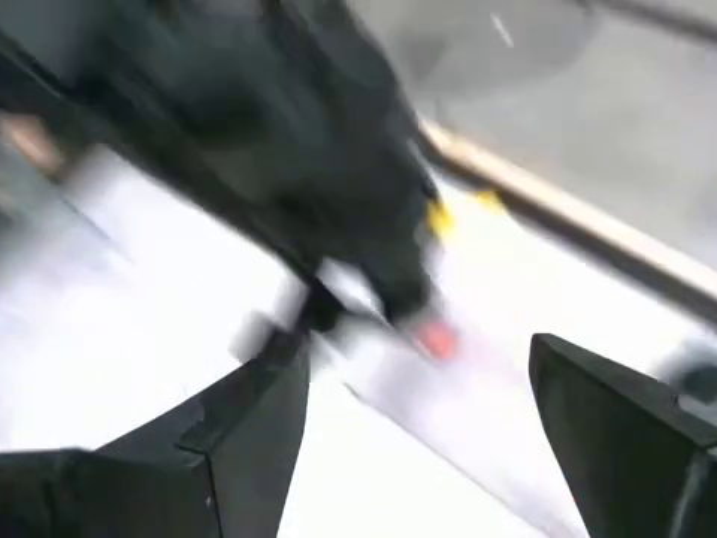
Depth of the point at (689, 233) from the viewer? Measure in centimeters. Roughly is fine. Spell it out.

one hundred twenty-three centimetres

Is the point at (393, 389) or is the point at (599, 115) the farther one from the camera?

the point at (599, 115)

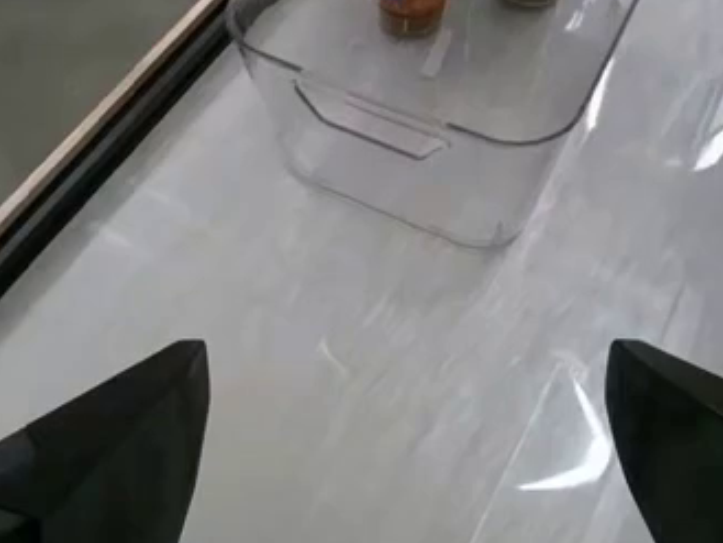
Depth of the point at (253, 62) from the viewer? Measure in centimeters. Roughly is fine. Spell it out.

thirty-two centimetres

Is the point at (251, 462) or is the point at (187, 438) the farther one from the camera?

the point at (251, 462)

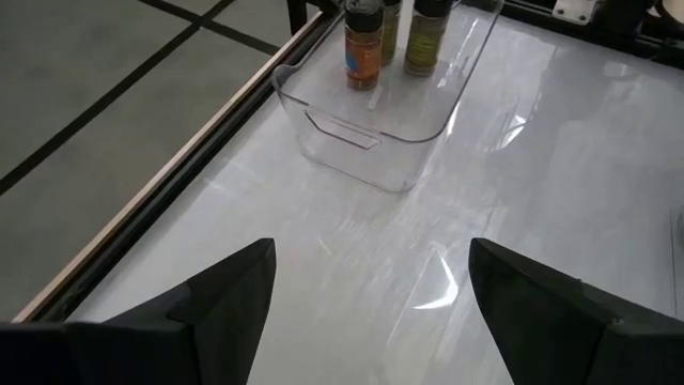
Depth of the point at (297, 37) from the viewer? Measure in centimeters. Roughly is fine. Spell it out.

fifty centimetres

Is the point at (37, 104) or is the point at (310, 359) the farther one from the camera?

the point at (37, 104)

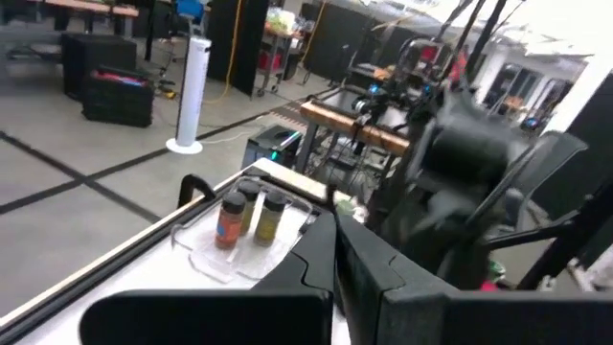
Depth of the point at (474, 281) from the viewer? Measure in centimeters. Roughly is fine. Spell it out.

twenty-three centimetres

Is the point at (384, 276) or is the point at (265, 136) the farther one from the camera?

the point at (265, 136)

